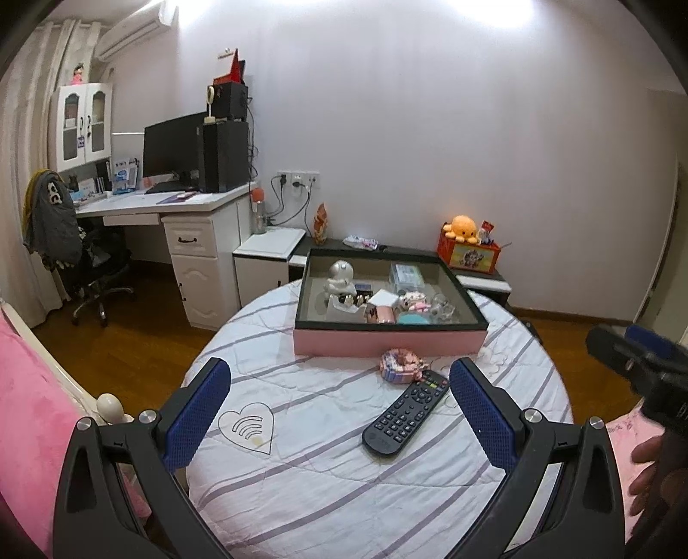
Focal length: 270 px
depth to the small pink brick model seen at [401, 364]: 32.9cm
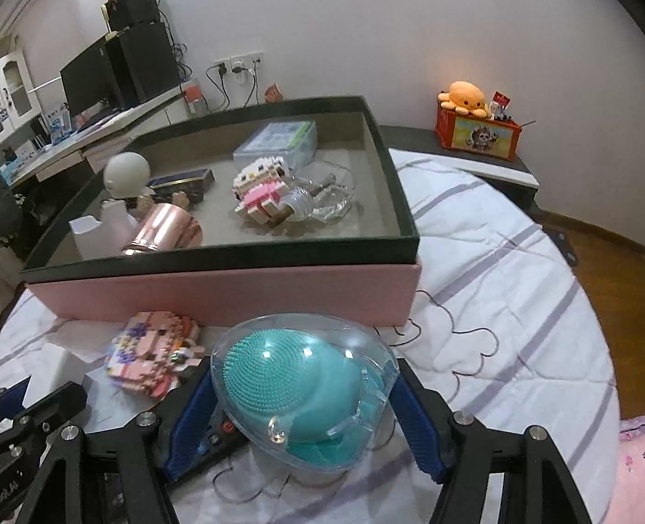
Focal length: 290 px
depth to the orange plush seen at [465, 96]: 82.4cm
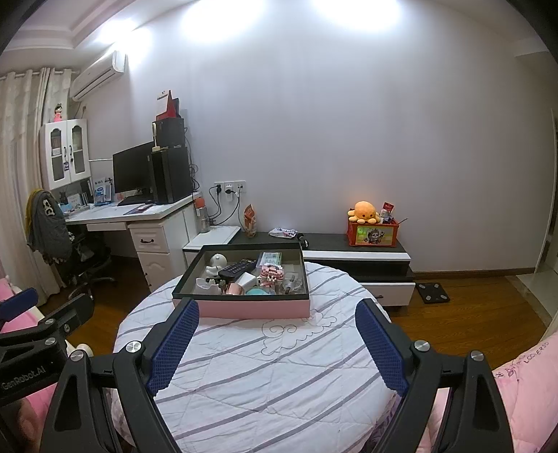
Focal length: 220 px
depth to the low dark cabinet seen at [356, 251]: 132.7cm
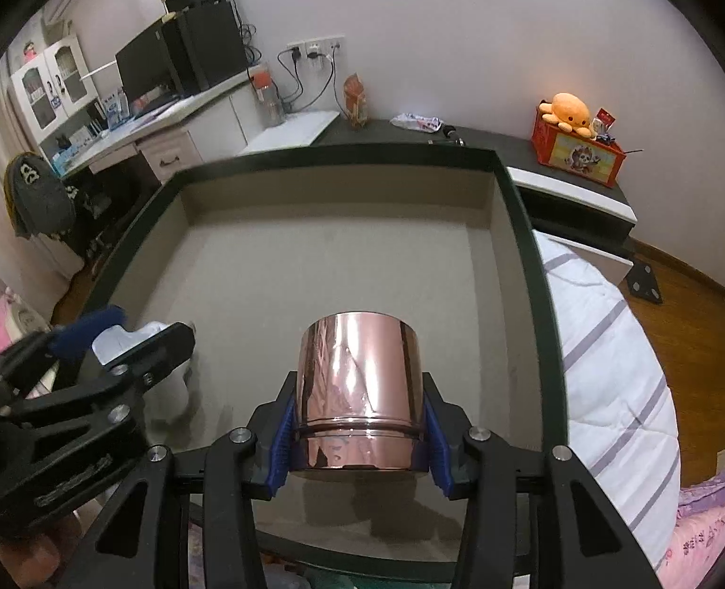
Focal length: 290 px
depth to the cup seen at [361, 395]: 8.4cm
